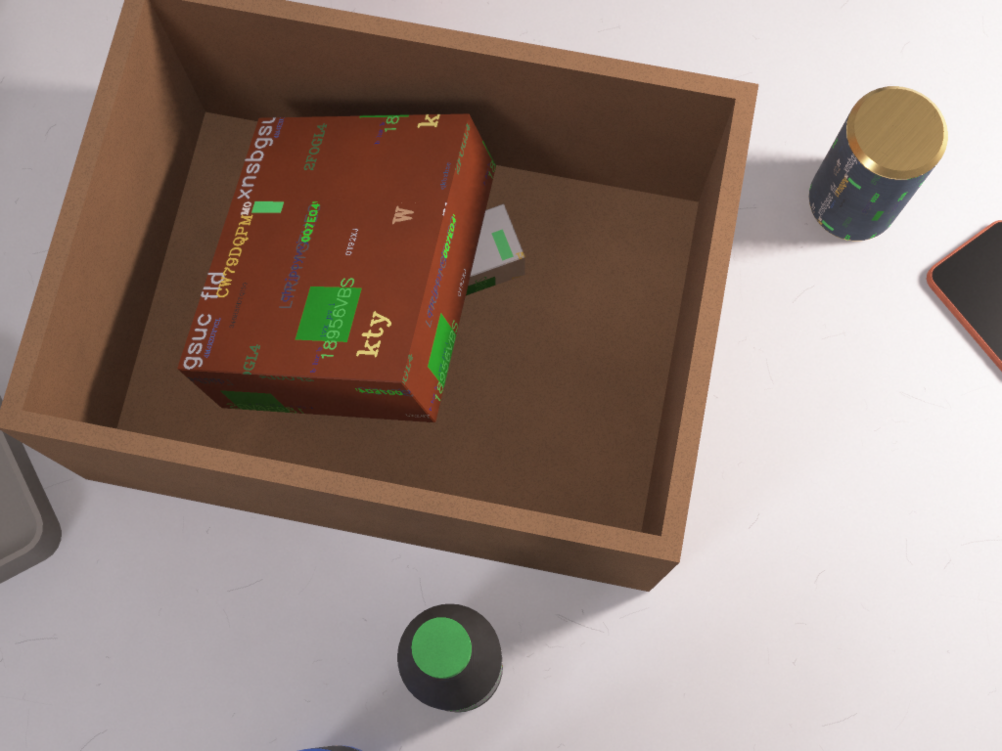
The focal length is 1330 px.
* **distance camera to the spot at (403, 560) (centimeters):** 92
* **distance camera to the spot at (220, 517) (centimeters):** 92
* **distance camera to the can at (878, 162) (centimeters):** 86
